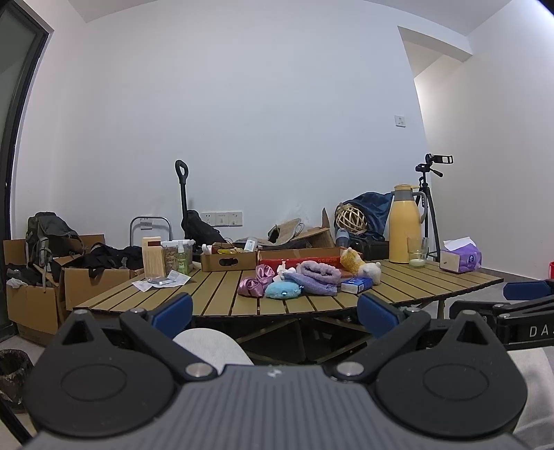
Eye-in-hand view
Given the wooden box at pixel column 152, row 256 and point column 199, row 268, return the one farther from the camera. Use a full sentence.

For the wooden box at pixel column 152, row 256 versus point column 199, row 268, the deeper object is point column 199, row 268.

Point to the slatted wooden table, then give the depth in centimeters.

column 221, row 294, 65.0 centimetres

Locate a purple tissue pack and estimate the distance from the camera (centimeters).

column 462, row 258, 65.3 centimetres

